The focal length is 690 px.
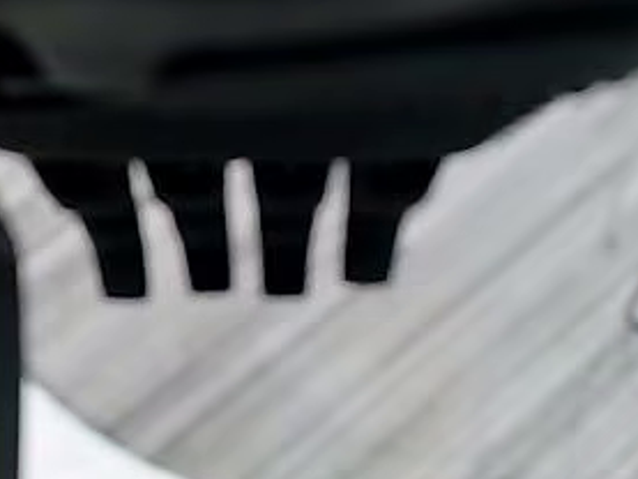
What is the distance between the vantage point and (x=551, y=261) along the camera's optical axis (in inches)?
28.95

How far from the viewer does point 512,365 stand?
680 mm

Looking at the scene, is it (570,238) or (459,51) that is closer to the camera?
(459,51)

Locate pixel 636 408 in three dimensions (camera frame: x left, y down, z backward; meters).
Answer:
(-0.296, 0.160, -0.656)

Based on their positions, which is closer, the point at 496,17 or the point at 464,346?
the point at 496,17

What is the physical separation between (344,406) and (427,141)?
613mm

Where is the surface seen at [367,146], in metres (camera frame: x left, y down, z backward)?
(-0.005, -0.009, -0.074)

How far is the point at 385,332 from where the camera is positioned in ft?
2.300

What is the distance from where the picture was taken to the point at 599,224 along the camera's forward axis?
75.5 centimetres

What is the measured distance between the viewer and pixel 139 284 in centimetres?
13.3

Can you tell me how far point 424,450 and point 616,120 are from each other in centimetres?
44.0

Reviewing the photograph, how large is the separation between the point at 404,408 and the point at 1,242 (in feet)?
1.997

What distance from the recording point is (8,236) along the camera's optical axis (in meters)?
0.088

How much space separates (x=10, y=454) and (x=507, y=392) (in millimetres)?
626

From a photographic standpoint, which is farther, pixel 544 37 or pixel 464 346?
pixel 464 346

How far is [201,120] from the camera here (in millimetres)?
67

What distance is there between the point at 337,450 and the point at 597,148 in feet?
1.458

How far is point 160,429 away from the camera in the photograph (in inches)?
25.72

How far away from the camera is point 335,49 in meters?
0.057

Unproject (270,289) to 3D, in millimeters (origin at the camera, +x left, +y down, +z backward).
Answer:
(10, 10, -137)

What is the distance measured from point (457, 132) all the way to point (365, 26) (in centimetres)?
2.1
